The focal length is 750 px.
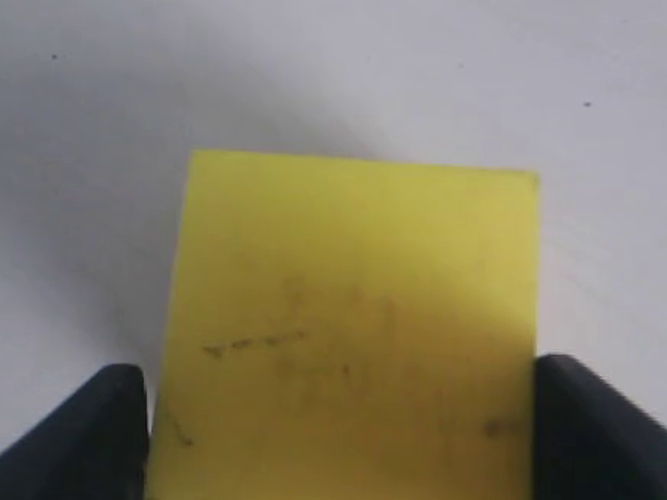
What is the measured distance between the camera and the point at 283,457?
0.117 meters

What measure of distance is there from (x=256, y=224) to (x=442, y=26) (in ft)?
0.312

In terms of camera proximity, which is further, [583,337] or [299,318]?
[583,337]

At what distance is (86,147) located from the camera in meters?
0.192

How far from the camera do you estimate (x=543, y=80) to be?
0.189m

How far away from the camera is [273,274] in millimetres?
123

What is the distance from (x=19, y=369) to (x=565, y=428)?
0.435 feet

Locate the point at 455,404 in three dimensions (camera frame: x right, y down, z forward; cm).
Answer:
(1.6, 2.0, 10.1)

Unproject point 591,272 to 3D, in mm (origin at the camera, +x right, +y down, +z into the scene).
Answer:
(61, 5, 180)

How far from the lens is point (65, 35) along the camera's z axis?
19.7 cm

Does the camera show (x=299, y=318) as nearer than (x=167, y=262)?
Yes

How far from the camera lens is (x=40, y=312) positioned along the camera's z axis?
0.609 feet

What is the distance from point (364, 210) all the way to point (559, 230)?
0.249ft

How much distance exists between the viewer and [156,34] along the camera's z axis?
0.643 feet

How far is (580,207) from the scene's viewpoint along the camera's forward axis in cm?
18.3

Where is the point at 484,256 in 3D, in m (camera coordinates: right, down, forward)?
(0.024, 0.001, 0.122)

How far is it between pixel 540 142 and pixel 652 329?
0.051 meters

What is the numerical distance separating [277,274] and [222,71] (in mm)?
89

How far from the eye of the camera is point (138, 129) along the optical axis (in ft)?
0.630

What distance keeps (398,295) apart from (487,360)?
0.055 feet
